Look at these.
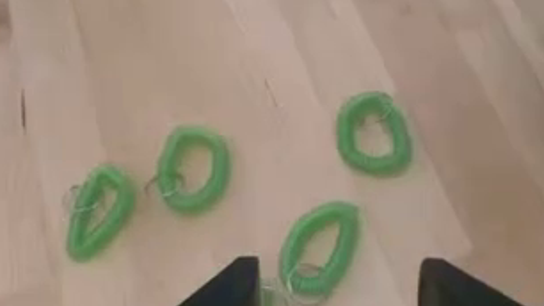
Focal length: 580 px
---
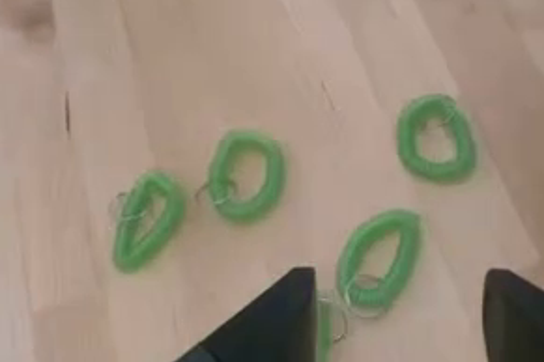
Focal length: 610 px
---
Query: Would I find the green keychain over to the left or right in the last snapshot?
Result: Right
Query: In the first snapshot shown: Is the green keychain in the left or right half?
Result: Right
